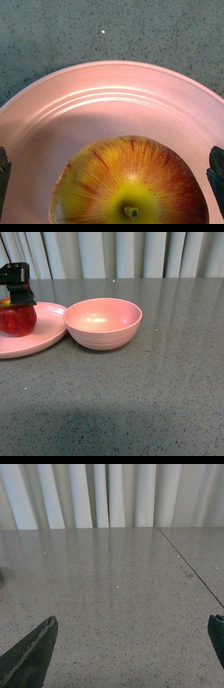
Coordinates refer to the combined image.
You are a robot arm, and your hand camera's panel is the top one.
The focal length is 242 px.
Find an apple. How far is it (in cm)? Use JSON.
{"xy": [131, 192], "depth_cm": 10.0}
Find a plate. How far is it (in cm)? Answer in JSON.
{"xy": [88, 96], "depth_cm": 18.1}
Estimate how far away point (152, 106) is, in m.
0.18
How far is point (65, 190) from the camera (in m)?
0.10
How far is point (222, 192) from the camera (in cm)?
8.9
